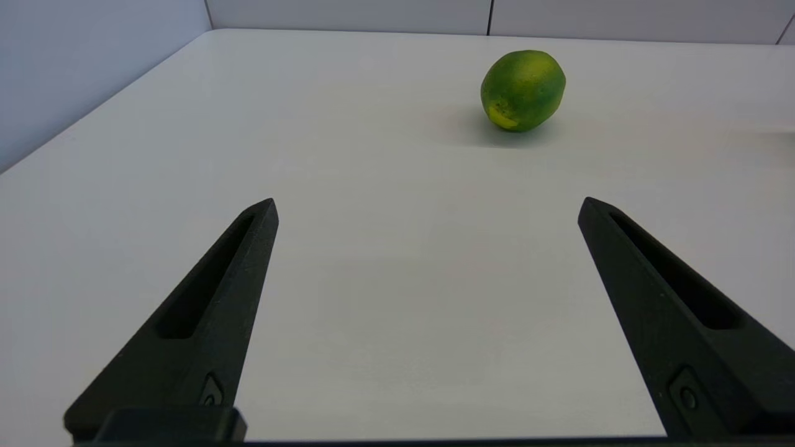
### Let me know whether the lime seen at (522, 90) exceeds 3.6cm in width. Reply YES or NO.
YES

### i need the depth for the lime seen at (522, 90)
31.2cm

